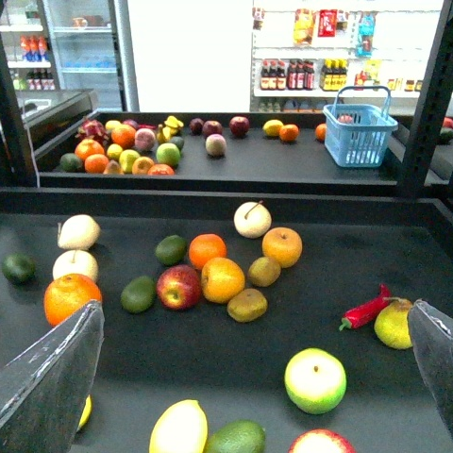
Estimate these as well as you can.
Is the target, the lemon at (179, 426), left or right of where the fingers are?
left

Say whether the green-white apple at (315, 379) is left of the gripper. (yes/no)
no

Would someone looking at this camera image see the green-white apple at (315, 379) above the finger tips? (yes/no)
no

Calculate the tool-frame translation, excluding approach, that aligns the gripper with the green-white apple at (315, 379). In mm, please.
right 116 mm, down 351 mm

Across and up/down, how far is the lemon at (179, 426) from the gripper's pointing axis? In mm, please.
left 59 mm, down 355 mm

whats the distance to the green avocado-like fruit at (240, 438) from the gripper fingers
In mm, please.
410 mm

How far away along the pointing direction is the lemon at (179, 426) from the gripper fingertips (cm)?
19.3 cm

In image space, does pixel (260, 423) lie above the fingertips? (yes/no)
no

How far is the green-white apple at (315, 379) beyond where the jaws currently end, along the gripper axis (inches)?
10.1 in

